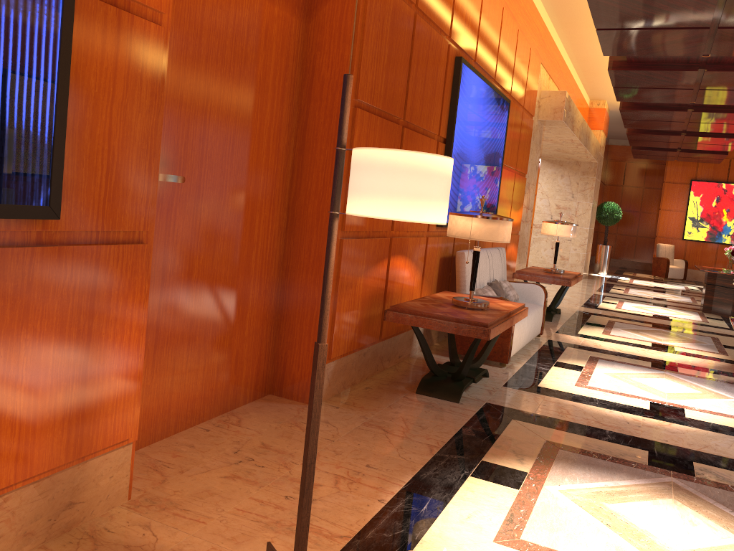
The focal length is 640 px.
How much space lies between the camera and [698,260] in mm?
18171

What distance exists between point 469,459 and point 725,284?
9.10 m

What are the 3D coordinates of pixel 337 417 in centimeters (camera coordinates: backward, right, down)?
(-375, -18, 99)

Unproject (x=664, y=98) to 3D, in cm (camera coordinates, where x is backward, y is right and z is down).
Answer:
(-955, 447, -227)

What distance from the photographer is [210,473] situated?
9.37ft

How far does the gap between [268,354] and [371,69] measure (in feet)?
6.19

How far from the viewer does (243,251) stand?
3.59 meters

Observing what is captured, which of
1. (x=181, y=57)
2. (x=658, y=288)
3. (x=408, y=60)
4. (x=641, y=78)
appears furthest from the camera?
(x=658, y=288)

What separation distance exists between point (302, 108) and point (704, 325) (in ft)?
25.8

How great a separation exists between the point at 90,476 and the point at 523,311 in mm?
3425

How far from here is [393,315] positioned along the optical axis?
4220 millimetres

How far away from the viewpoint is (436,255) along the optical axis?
563cm

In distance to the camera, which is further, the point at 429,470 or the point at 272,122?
the point at 272,122

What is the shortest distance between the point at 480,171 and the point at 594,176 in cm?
944

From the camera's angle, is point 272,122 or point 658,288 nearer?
point 272,122

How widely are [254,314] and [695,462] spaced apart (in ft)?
8.82

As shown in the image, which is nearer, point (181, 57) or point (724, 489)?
point (181, 57)

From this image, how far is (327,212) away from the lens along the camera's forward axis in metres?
3.85

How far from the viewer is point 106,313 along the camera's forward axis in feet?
7.38

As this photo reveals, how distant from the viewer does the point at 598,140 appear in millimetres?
14771

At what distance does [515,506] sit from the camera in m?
2.85

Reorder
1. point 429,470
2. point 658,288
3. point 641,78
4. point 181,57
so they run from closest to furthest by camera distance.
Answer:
point 181,57 → point 429,470 → point 641,78 → point 658,288

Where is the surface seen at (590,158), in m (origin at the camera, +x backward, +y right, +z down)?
(-14.10, 4.97, -2.02)
